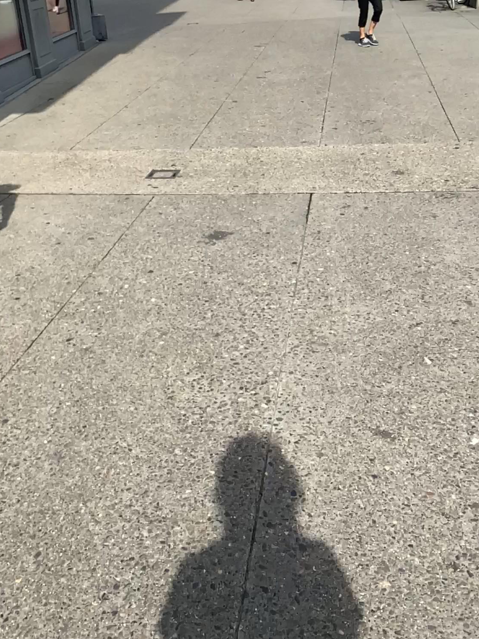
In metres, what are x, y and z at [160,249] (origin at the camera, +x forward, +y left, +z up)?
(3.83, 0.45, 0.40)

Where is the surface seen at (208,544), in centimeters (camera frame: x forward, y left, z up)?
(194, 9, -63)

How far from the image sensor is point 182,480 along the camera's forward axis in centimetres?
217

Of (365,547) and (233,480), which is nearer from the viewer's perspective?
(365,547)

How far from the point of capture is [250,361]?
2768 mm

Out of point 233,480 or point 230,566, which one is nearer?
point 230,566

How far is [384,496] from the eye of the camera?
2.08 m

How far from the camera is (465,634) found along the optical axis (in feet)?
5.49

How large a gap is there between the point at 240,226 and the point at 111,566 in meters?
2.55

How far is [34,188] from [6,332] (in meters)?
2.16

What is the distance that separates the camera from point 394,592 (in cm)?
178

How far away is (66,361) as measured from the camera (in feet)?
9.21

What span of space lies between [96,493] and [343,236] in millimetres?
2271

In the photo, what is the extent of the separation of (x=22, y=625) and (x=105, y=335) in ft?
4.71

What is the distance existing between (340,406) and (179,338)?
801 millimetres

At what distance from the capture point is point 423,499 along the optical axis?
2063mm

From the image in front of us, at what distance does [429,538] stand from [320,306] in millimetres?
1390

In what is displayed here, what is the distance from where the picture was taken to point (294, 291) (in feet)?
10.8

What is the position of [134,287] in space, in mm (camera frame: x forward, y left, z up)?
(3407, 525, 160)

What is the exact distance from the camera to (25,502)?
2099mm
